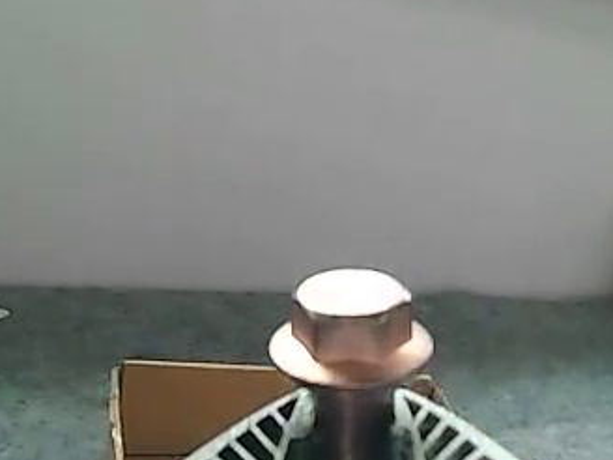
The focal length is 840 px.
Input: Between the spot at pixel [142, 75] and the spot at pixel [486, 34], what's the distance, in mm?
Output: about 214 millimetres
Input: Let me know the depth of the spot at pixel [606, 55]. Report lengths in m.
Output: about 0.572 metres
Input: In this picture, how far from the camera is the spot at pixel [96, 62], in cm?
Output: about 46.5 centimetres
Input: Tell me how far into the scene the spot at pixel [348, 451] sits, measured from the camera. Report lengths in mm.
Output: about 122 millimetres
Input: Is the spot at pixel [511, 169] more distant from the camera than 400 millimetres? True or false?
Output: true
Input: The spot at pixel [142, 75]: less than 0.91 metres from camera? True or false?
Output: true
